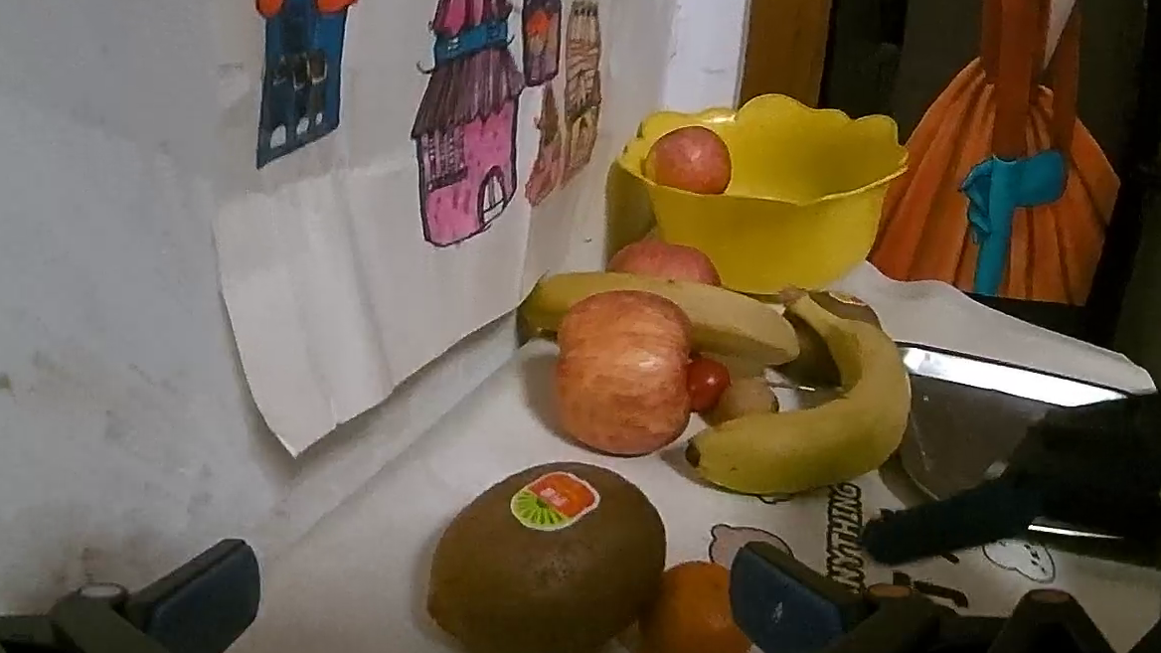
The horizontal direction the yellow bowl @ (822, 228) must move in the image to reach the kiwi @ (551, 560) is left.
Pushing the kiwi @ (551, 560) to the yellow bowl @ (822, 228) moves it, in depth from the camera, farther
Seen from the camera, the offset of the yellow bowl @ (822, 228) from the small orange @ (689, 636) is 16.2 cm right, 16.3 cm up and 25.7 cm forward.
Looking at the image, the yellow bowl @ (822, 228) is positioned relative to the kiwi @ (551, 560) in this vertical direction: up.
